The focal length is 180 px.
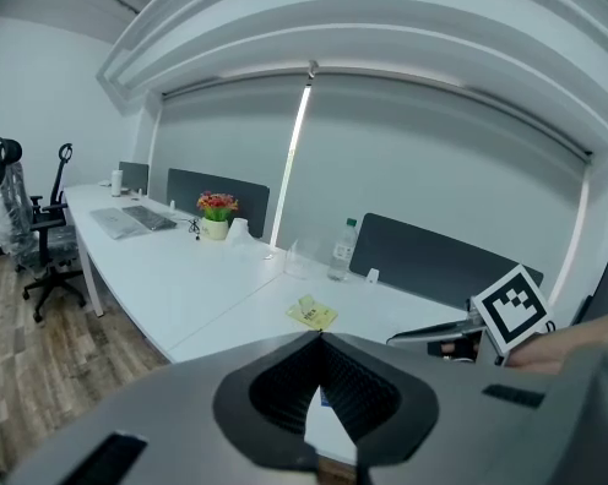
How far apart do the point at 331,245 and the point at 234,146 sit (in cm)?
94.4

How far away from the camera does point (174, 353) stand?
9.49 inches

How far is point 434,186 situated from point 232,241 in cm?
95.4

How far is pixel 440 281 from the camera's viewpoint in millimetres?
563

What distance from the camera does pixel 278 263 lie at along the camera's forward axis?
2.190 feet

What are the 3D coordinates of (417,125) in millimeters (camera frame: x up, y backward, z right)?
(587, -734, 553)

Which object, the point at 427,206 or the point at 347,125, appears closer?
the point at 427,206

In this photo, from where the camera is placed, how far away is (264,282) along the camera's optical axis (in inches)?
20.58

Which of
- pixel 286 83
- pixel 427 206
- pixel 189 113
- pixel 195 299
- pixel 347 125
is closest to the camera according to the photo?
pixel 195 299

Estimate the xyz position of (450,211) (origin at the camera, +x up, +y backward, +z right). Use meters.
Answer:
(0.155, -0.744, 0.711)

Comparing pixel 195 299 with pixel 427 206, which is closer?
pixel 195 299

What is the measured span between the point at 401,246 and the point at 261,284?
0.48 m

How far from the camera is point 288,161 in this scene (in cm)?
103.7

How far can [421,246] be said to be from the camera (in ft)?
1.88

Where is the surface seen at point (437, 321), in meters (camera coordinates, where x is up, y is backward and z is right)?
(-0.247, -0.467, 0.409)

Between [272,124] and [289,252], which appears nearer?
[289,252]

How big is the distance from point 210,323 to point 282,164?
0.96 metres

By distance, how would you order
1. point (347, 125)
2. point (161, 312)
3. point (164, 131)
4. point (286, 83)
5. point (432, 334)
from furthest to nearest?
point (164, 131) → point (286, 83) → point (347, 125) → point (161, 312) → point (432, 334)

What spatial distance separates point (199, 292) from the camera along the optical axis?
1.334 ft

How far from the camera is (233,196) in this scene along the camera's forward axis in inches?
32.54

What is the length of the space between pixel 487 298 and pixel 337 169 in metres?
0.92

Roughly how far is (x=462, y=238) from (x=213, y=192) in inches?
49.83

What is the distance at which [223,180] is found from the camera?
83.8 cm
